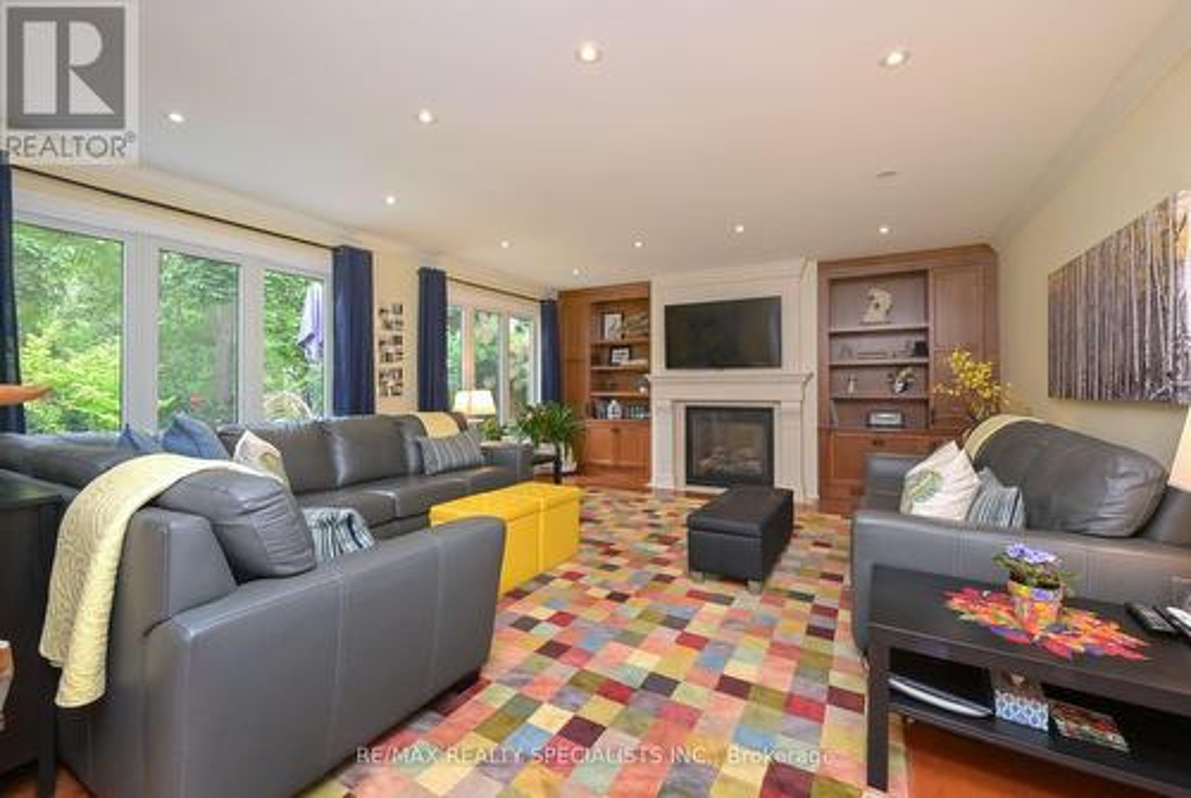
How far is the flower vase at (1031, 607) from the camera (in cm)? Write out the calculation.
Opposite edges: (1006, 590), (1064, 590)
Real size ≈ 15.3 cm
Size in pixels = 1064 - 1006 = 58 px
Focal length ≈ 530 px
Distance = focal length · real size / size in pixels = 530 · 15.3 / 58 = 139.8 cm
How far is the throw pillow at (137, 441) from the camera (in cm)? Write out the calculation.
Opposite edges: (118, 434), (162, 450)
Real size ≈ 17.8 cm
Size in pixels = √((162 - 118)² + (450 - 434)²) = 47 px
Distance = focal length · real size / size in pixels = 530 · 17.8 / 47 = 200.7 cm
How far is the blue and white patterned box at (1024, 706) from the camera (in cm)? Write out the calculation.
Opposite edges: (993, 674), (1048, 730)
Real size ≈ 20.6 cm
Size in pixels = √((1048 - 993)² + (730 - 674)²) = 78 px
Distance = focal length · real size / size in pixels = 530 · 20.6 / 78 = 140.0 cm
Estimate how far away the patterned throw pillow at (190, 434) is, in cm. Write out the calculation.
Opposite edges: (160, 440), (228, 454)
Real size ≈ 28.6 cm
Size in pixels = √((228 - 160)² + (454 - 440)²) = 69 px
Distance = focal length · real size / size in pixels = 530 · 28.6 / 69 = 219.7 cm
